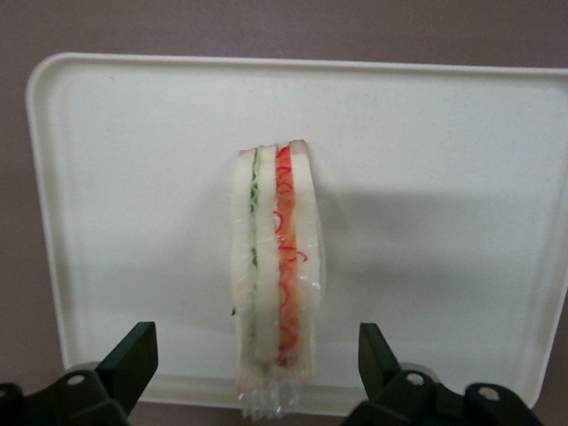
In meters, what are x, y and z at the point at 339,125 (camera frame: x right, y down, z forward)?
(0.036, -0.063, 0.234)

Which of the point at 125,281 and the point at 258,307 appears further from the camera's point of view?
the point at 125,281

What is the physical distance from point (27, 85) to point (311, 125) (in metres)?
0.202

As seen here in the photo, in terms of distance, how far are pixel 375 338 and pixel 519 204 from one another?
18.0 cm

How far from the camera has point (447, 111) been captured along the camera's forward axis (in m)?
0.229

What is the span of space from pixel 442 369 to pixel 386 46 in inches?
9.74

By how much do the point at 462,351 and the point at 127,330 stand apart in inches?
10.69

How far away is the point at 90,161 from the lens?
0.249 meters

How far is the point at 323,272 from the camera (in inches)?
10.25

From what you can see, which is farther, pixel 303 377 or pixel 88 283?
pixel 88 283

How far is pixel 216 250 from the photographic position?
0.261 metres

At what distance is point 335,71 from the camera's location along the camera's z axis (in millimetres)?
226

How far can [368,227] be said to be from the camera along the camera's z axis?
0.250 metres

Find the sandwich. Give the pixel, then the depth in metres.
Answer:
(276, 257), 0.189 metres

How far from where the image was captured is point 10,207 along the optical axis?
26.3cm

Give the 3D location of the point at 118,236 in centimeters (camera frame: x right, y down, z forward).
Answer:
(-12.9, 1.4, 26.2)

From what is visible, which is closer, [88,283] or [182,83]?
[182,83]

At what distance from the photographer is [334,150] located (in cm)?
23.8

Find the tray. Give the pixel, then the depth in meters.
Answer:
[134, 134], 0.243 meters
